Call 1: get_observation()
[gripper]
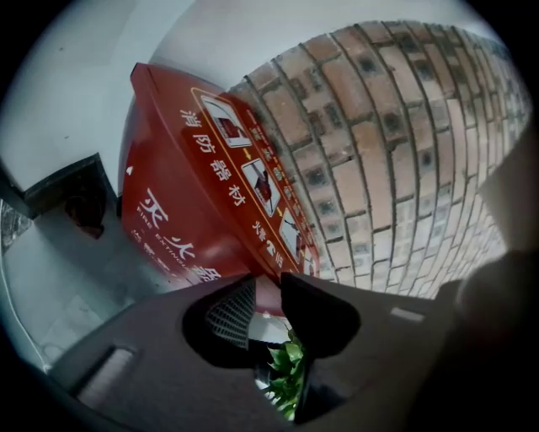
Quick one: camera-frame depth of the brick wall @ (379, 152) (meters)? Its depth is about 0.178 m.
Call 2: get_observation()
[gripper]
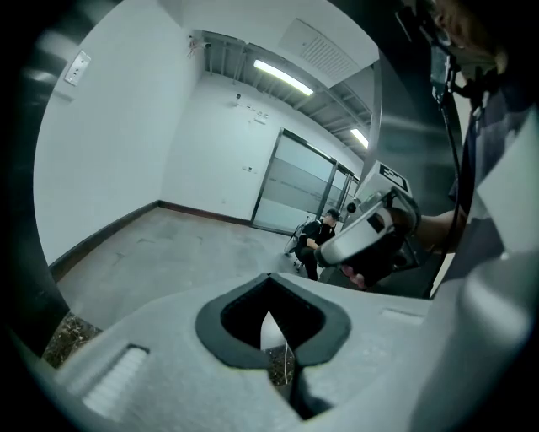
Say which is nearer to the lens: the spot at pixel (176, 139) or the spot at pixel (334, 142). The closer one is the spot at pixel (176, 139).
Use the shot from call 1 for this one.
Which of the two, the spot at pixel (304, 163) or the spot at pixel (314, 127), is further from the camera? That's the spot at pixel (304, 163).
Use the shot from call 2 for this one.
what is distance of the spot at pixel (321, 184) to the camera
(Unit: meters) Close to 3.594 m.
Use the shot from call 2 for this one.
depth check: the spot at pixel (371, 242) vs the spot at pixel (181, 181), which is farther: The spot at pixel (181, 181) sits farther back.
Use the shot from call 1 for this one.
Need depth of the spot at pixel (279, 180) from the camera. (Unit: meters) Approximately 0.180 m.
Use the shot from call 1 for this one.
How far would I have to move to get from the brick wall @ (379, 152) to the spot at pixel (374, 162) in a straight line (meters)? Looks like 0.021 m.
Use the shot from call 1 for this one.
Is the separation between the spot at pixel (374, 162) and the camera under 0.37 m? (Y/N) Y
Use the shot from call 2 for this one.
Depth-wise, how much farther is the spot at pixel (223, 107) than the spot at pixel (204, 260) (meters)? That's about 0.843 m.
